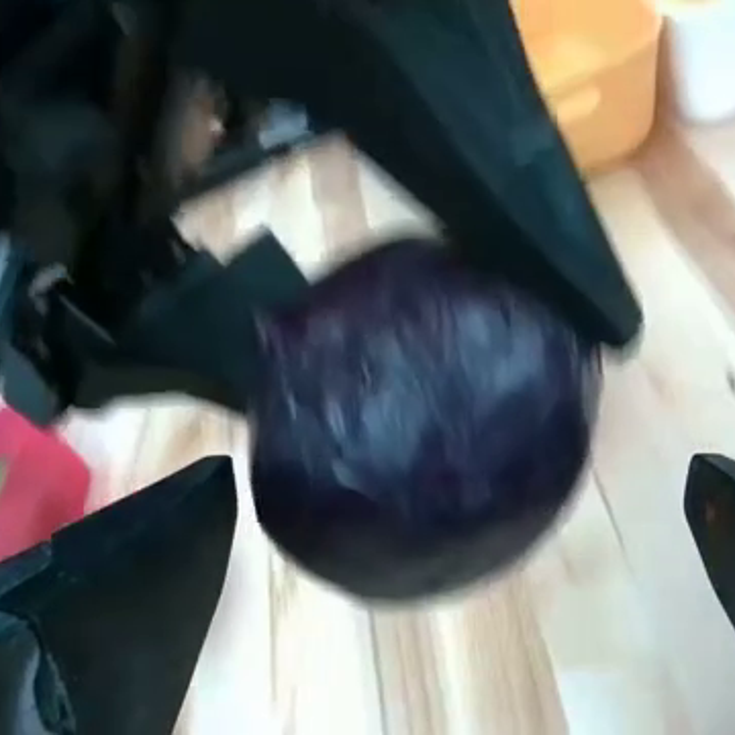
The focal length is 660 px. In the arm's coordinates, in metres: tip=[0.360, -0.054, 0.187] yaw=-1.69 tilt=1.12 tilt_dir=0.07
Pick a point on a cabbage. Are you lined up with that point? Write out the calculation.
Cabbage: at (425, 417)
Going straight down, the gripper lands at: (462, 490)
Error right in the picture ≈ 0.003 m
Error up in the picture ≈ -0.005 m, after correcting for the viewing angle (in raw pixels, the point is above the landing spot)
Picture right, in the arm's axes = (cos(yaw), sin(yaw)) = (cos(-1.69), sin(-1.69)) = (-0.119, -0.993)
Picture up, in the arm's axes = (-sin(yaw), cos(yaw)) = (0.993, -0.119)
Move = error right * picture right + error up * picture up = 0.003 * (-0.119, -0.993) + (-0.005) * (0.993, -0.119) = (-0.005, -0.002) m
Goal = tip + move = (0.360, -0.054) + (-0.005, -0.002) = (0.355, -0.056) m
Distance to move = sqrt((-0.005)^2 + (-0.002)^2) = 0.005 m
Lined up (within 0.02 m)? 0.005 < 0.02, so yes
